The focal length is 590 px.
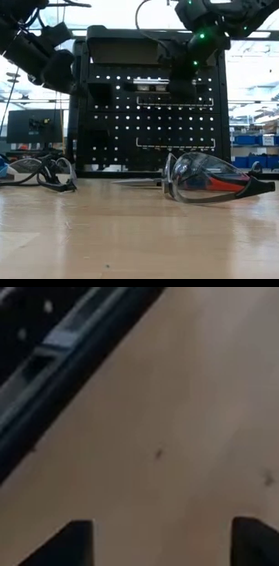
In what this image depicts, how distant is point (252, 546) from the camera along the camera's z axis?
91mm

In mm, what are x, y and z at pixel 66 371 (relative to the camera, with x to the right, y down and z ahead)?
(-54, -40, 434)

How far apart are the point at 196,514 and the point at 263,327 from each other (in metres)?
0.165

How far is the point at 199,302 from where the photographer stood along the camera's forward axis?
474 millimetres

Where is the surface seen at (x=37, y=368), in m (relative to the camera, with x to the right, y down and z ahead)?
(-0.074, -0.042, 0.423)

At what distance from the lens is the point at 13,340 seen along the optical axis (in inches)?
15.83

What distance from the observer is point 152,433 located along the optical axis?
386 mm

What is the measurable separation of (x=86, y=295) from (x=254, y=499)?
21.5 centimetres

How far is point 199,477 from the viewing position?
35.1 cm

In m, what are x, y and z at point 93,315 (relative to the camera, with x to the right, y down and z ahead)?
(-0.036, -0.087, 0.464)

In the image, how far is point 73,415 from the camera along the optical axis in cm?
42.1

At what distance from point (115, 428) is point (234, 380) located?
0.280 ft

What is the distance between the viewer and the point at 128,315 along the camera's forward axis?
475 millimetres

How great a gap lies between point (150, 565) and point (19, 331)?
0.187 m

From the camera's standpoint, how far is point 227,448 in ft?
1.181

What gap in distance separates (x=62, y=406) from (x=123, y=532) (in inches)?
4.96

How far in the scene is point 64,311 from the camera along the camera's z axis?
0.437 metres
